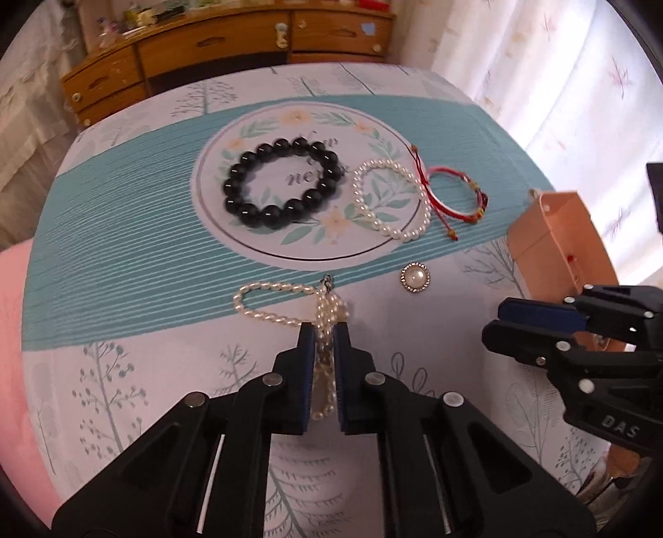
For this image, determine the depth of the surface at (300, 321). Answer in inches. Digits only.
5.5

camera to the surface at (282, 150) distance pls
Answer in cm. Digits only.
19.5

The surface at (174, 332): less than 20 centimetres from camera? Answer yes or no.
yes

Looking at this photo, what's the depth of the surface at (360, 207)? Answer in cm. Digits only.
17.8

